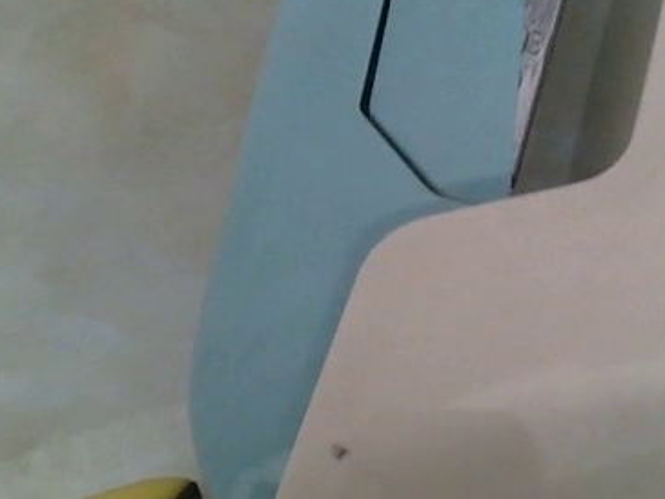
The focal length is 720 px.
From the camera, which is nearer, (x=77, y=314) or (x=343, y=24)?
(x=343, y=24)

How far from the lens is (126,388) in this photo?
0.10m

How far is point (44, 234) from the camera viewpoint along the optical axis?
0.11 meters

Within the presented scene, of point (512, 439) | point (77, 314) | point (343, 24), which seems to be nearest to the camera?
point (512, 439)

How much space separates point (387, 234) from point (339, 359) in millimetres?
15

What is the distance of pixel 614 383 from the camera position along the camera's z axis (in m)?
0.06

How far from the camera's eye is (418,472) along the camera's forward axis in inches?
2.47

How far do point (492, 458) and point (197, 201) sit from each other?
0.07 metres

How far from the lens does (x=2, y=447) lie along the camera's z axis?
0.10m

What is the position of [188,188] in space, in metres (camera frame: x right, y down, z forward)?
(-0.022, -0.010, 0.115)

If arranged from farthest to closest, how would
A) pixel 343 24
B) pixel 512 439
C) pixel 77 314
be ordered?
pixel 77 314 → pixel 343 24 → pixel 512 439

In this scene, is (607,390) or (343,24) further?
(343,24)

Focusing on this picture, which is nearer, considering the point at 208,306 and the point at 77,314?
the point at 208,306

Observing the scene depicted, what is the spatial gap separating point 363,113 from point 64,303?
0.06m

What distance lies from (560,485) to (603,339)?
0.01 metres

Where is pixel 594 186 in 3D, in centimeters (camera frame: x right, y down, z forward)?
(2.7, -0.7, 7.2)

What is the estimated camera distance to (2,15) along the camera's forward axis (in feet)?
0.41

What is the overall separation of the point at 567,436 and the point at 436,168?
31 mm

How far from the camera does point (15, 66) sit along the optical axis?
0.12 metres

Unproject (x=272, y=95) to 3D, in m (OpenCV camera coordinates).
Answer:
(-0.007, -0.017, 0.083)

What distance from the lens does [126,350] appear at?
4.21 inches

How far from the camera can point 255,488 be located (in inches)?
2.70
